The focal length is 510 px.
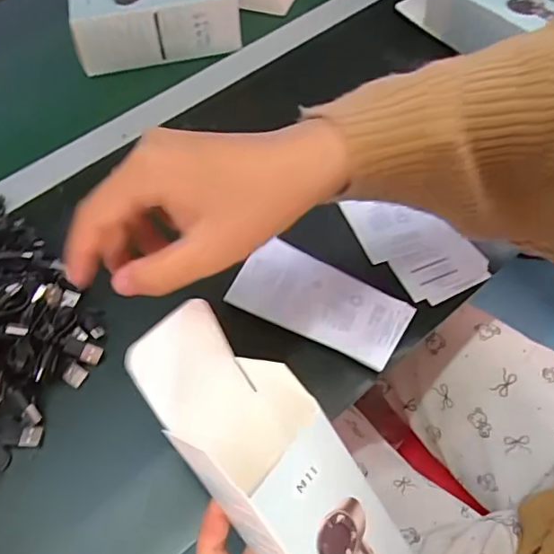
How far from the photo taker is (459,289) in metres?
0.40

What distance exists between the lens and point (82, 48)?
511 millimetres

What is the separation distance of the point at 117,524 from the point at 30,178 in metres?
0.30

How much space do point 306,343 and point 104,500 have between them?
0.559ft

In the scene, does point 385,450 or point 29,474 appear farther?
point 385,450

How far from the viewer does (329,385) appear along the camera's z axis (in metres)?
0.35

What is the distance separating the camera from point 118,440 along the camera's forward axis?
335 mm

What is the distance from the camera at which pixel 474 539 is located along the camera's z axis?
1.341ft

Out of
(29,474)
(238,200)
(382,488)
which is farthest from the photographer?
(382,488)

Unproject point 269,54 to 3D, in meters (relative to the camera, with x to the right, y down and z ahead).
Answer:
(-0.009, -0.231, 0.547)

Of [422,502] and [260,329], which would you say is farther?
[422,502]

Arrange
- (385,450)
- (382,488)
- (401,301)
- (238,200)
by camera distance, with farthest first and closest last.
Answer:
(385,450) > (382,488) > (401,301) > (238,200)

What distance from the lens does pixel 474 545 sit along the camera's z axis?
0.40 metres

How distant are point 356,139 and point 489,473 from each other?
0.39 m

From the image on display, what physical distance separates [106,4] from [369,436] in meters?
0.49

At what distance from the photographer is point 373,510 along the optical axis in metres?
0.26

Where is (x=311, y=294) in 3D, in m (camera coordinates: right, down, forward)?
(0.024, 0.014, 0.377)

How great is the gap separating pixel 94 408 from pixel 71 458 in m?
0.04

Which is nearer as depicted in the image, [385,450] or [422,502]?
[422,502]

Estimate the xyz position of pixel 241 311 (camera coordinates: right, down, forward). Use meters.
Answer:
(-0.026, 0.025, 0.364)

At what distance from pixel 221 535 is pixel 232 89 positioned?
38.4 centimetres

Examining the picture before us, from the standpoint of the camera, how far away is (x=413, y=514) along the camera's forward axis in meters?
0.43

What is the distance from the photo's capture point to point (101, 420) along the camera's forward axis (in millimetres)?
337
